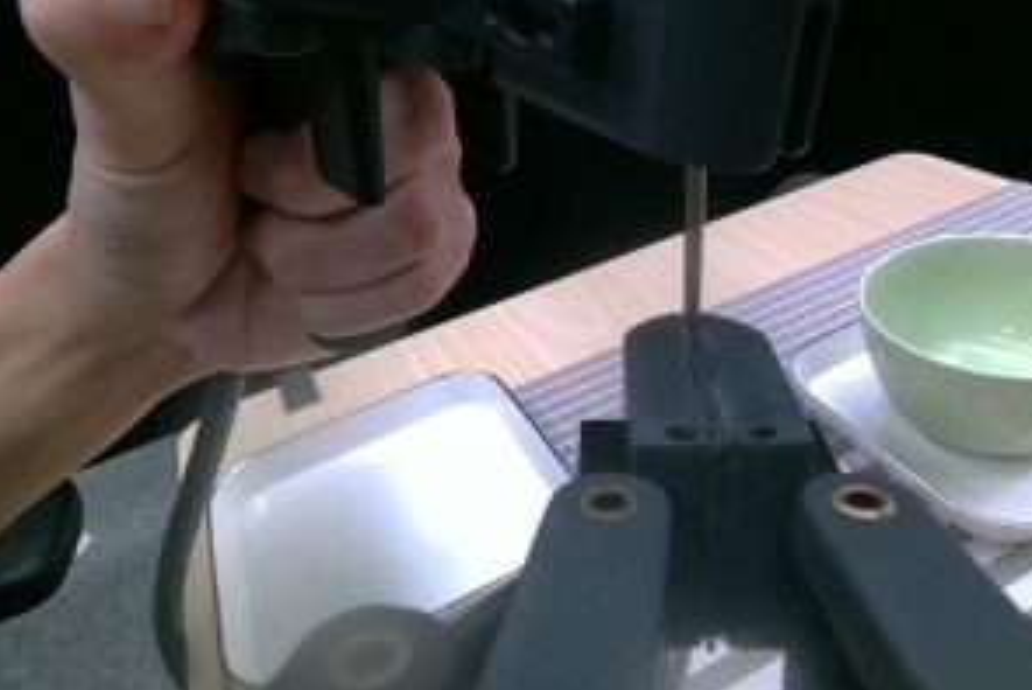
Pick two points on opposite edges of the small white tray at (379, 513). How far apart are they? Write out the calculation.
Real span ≈ 15.2 cm
Opposite edges: (217, 587), (550, 449)
Apparent span = √((550 − 217)² + (587 − 449)²) = 360 px
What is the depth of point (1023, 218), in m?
0.528
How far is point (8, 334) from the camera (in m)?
0.206
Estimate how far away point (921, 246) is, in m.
0.379
